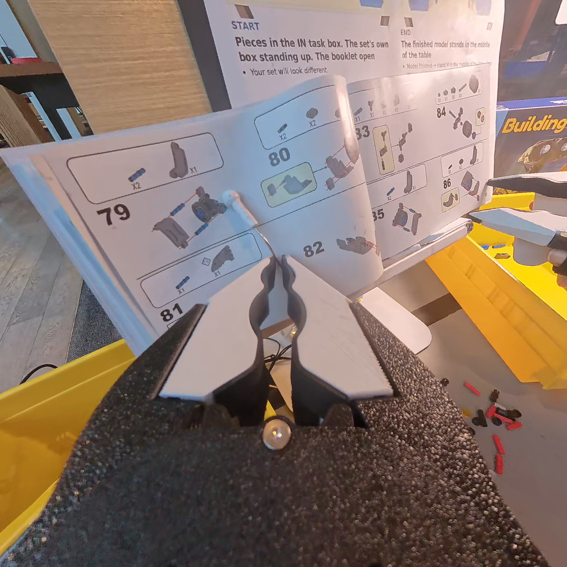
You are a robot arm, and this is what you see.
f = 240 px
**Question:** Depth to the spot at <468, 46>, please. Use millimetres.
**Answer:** 216 mm

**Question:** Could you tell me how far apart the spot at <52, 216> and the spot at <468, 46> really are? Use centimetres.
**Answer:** 35 cm

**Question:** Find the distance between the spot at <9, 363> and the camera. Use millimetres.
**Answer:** 1124 mm

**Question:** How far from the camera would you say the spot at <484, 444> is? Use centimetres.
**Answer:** 24 cm

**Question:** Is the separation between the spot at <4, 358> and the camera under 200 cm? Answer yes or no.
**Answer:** Yes

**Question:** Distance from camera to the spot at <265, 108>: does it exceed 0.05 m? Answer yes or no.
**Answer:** Yes

